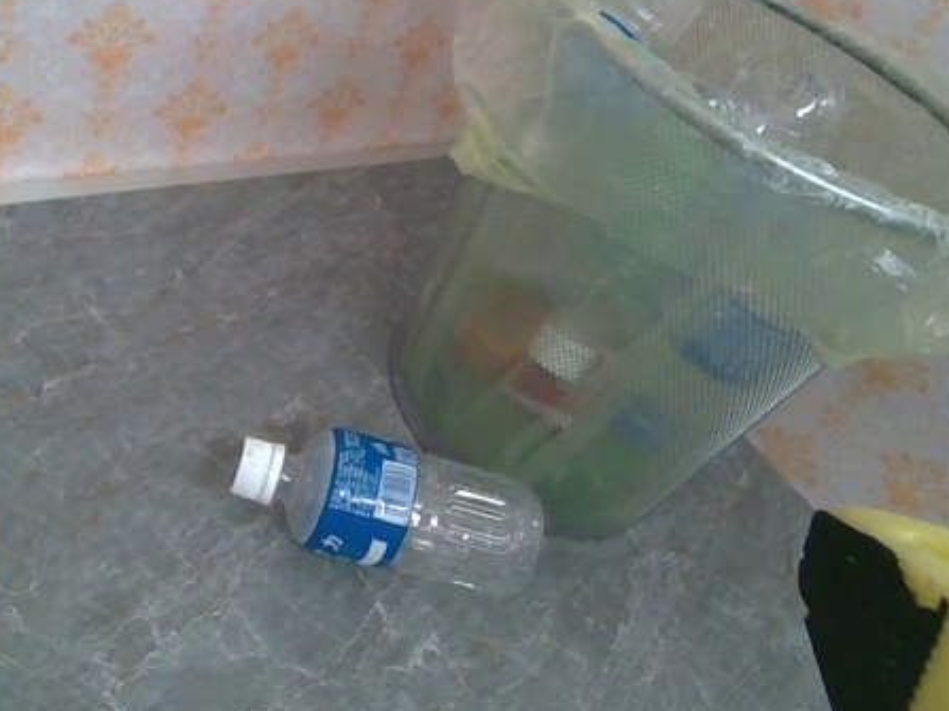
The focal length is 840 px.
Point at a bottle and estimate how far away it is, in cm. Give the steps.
Pixel: (366, 499)
Opposite edges: (240, 463), (538, 549)
Apparent size = √((538 - 240)² + (549 - 463)²) = 310 px
Physical size ≈ 15.8 cm
Depth = focal length × physical size / apparent size = 840 × 15.8 / 310 = 42.8 cm
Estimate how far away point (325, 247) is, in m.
0.64
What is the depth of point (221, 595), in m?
0.41
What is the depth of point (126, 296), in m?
0.53
